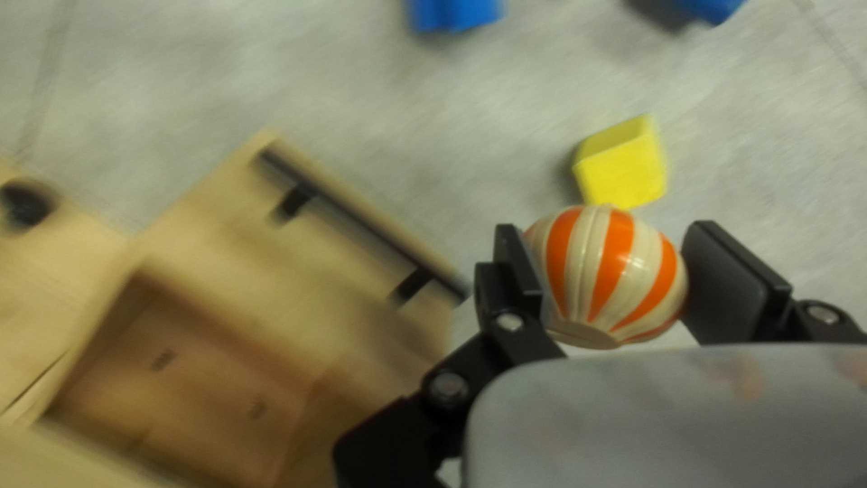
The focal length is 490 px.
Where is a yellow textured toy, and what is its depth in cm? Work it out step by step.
Pixel: (618, 168)
Edge pixels: (578, 183), (662, 152)
Size in pixels = sqrt((662 - 578)^2 + (183 - 152)^2) = 90 px
True size: about 4.6 cm
Distance from the camera = focal length * true size / size in pixels = 490 * 4.6 / 90 = 25.0 cm
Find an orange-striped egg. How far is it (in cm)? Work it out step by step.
Pixel: (609, 261)
Edge pixels: (593, 206), (627, 343)
Size in pixels = sqrt((627 - 593)^2 + (343 - 206)^2) = 141 px
True size: about 4.3 cm
Distance from the camera = focal length * true size / size in pixels = 490 * 4.3 / 141 = 14.9 cm
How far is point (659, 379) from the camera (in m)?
0.077
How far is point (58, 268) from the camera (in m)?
0.314
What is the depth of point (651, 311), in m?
0.141
